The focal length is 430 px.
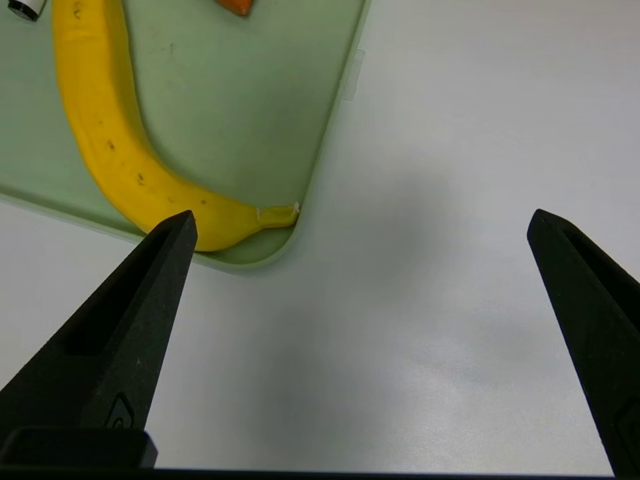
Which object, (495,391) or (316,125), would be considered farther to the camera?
(316,125)

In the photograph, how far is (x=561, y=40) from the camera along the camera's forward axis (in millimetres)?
237

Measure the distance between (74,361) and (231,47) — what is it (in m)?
0.23

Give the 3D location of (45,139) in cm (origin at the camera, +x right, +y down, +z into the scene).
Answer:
(-16.4, -6.0, 25.7)

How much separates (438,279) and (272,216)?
94 mm

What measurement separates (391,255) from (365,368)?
0.06 meters

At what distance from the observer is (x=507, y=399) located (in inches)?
8.64

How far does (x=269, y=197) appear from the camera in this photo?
9.50 inches

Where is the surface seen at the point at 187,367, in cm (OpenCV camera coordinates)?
(-7.3, 7.0, 23.7)

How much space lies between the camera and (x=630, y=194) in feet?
0.74

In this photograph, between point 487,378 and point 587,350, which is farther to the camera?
point 487,378

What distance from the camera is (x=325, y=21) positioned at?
249mm

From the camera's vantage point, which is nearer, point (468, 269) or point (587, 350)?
point (587, 350)

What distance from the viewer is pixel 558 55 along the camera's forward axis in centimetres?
23.6

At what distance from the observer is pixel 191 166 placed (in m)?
0.25

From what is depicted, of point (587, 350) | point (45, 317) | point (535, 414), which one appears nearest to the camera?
point (587, 350)

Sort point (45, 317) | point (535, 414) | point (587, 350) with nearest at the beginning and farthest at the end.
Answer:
point (587, 350) → point (535, 414) → point (45, 317)

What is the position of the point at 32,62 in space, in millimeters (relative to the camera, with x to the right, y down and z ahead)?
(-175, -108, 263)

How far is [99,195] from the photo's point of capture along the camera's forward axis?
250mm

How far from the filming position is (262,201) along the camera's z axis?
0.24 m

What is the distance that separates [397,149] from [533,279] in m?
0.10

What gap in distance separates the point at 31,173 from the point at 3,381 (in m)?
0.12

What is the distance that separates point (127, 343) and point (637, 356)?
0.283ft
